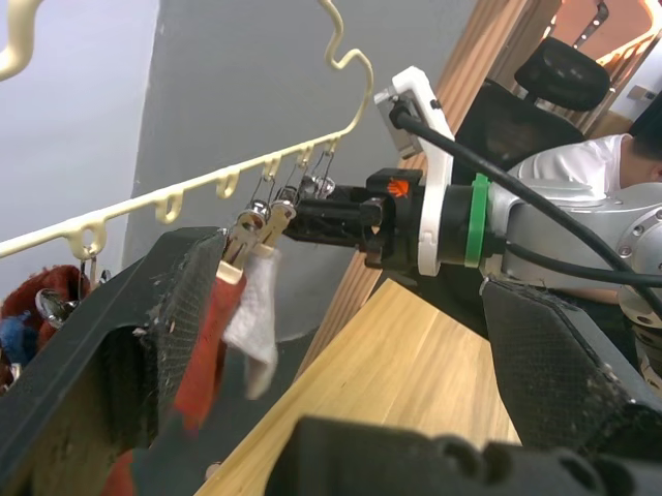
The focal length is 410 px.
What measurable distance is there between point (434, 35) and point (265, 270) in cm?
37.5

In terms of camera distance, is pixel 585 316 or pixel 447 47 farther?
pixel 447 47

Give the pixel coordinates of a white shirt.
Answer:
[579, 176]

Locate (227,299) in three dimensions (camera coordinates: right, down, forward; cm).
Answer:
(-5.6, 2.8, 23.1)

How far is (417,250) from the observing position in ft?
0.759

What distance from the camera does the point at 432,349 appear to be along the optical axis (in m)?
0.594

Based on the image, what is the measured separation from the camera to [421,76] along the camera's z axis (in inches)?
8.05

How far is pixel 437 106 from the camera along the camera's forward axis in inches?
8.37

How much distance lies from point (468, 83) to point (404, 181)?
26.8 cm

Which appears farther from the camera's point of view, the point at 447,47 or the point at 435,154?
the point at 447,47

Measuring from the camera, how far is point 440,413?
479 mm

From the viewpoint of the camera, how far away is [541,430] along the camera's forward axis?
0.257ft

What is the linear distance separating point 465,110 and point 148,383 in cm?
45.7

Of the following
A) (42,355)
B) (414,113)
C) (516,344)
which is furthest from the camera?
(414,113)

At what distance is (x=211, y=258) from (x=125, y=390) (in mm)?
35

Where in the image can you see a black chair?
(565, 72)

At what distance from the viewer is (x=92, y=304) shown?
0.067 metres

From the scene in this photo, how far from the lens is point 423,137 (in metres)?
0.192

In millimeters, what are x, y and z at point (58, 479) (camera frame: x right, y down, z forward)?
(-39, 34, 59)
